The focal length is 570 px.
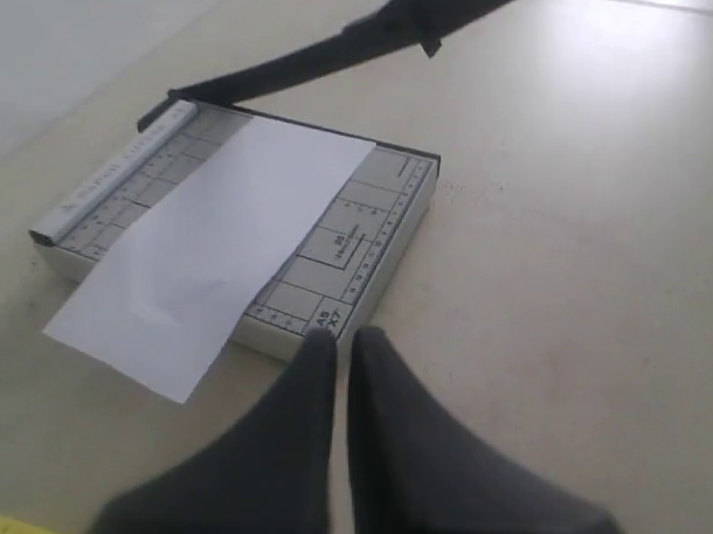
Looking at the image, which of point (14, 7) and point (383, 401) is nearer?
point (383, 401)

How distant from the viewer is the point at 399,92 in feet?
1.795

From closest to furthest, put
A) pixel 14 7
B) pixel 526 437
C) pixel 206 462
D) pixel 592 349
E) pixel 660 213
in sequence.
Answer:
pixel 206 462 → pixel 526 437 → pixel 592 349 → pixel 660 213 → pixel 14 7

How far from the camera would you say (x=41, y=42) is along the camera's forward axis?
50.4cm

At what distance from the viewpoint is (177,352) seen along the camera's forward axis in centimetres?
32.5

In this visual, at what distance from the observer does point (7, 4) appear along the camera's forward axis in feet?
1.519

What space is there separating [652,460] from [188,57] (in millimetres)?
558

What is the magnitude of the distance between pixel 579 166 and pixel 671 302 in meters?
0.138

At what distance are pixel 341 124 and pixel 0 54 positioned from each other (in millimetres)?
290

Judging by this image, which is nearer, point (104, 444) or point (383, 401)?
point (383, 401)

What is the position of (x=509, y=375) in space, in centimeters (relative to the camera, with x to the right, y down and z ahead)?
(9.0, 6.4, 34.5)

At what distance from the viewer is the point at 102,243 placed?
15.19 inches

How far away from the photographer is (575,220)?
424mm

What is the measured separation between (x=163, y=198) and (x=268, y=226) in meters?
0.086

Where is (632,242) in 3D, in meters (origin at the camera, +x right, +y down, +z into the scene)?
(0.193, -0.017, 0.406)

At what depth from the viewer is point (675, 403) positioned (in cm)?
32.8

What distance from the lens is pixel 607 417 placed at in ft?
1.066

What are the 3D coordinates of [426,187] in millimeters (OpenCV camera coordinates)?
(49, -57, 407)

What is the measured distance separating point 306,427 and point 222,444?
0.011 meters

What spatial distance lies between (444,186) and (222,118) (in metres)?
0.189

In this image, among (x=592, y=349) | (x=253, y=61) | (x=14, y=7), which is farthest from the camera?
(x=253, y=61)

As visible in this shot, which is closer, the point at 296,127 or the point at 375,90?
the point at 296,127

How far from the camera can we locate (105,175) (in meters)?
0.419
